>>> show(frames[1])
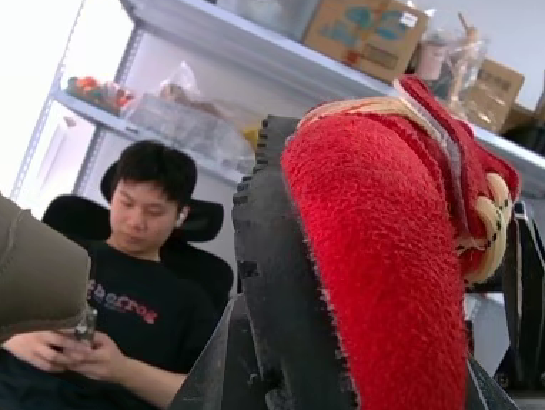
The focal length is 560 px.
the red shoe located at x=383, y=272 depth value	5.8 centimeters
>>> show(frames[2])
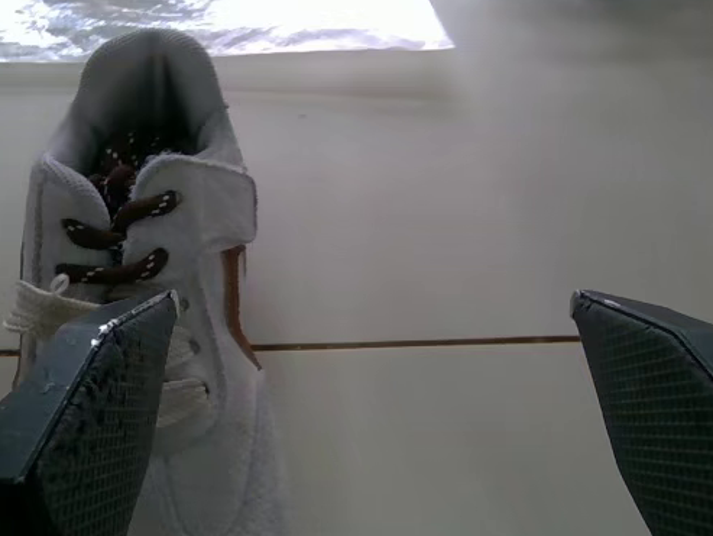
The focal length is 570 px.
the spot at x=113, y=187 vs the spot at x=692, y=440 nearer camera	the spot at x=692, y=440
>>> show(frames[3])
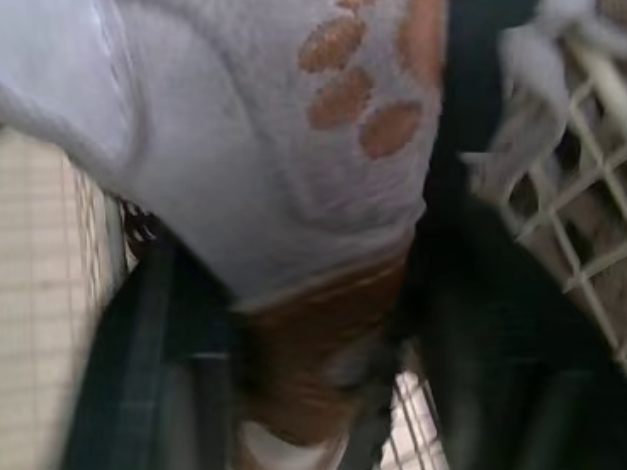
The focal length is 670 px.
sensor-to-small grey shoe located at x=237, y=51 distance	5.6 centimeters
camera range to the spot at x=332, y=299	7.2 centimeters
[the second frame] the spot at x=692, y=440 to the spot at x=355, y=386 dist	12.9 centimeters
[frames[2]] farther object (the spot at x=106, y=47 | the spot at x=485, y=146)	the spot at x=485, y=146
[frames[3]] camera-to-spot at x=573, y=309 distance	7.2 centimeters
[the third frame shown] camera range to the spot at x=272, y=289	6.9 centimeters
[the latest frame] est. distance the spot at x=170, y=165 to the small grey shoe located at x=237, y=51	1.2 centimeters
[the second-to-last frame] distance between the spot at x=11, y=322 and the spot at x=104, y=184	4.3 centimeters
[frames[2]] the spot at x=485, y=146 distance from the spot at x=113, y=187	16.6 centimeters
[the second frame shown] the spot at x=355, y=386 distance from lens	19.3 centimeters
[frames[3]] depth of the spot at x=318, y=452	9.3 centimeters
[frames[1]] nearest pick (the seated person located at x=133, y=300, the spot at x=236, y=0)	the seated person located at x=133, y=300
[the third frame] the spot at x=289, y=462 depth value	9.5 centimeters
